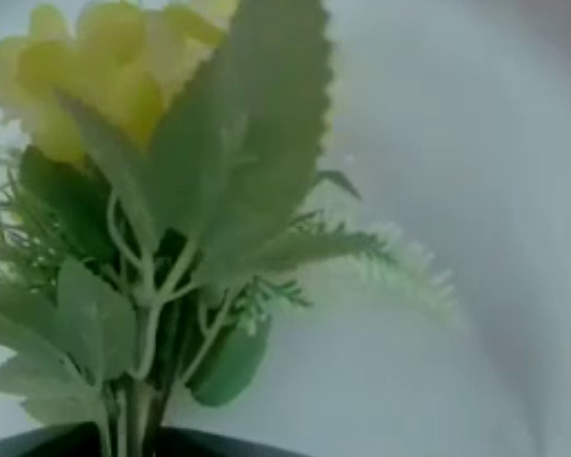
Query: I want to know how far the spot at 432,116 is from the spot at 336,18. Use mm. Format: JSON
Result: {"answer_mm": 99}
Query: The spot at 432,116 — depth (mm)? Format: JSON
Result: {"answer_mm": 234}
Query: what depth is the spot at 438,189 at
Use mm. Format: JSON
Result: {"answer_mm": 225}
